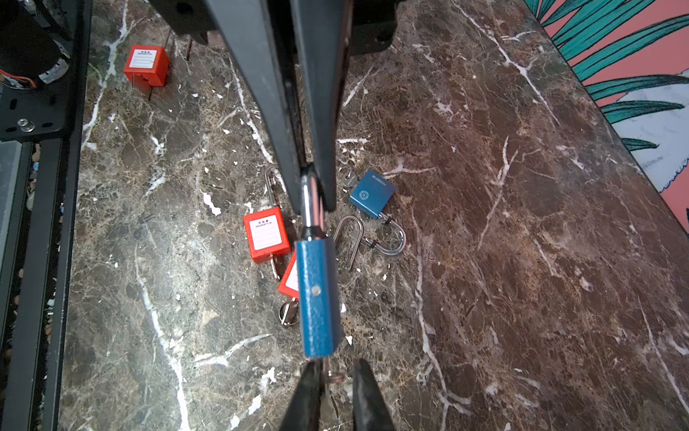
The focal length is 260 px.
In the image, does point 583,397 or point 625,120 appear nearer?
point 583,397

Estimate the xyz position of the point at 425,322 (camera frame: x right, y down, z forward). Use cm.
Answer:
(8.3, 10.4, 27.1)

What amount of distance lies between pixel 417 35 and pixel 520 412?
485 millimetres

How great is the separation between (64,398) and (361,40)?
0.346 metres

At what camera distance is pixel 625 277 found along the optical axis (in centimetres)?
31.8

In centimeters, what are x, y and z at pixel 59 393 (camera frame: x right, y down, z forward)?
(-24.8, 14.4, 21.2)

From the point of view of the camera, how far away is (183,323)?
0.243 meters

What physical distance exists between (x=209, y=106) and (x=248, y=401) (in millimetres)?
322

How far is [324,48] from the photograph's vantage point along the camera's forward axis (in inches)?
3.21

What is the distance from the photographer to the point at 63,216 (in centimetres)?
26.5

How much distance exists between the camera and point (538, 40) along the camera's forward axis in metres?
0.462

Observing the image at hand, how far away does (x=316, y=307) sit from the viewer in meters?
0.083

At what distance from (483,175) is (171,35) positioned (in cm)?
47.1

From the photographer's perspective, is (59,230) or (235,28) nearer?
(235,28)

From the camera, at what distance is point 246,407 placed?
0.737 feet

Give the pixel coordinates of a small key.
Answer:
(330, 373)

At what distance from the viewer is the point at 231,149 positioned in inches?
12.51

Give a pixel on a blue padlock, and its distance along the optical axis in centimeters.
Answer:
(317, 295), 8.3 centimeters

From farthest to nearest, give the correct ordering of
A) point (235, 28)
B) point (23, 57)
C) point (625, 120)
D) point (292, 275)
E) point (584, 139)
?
point (625, 120)
point (584, 139)
point (23, 57)
point (292, 275)
point (235, 28)
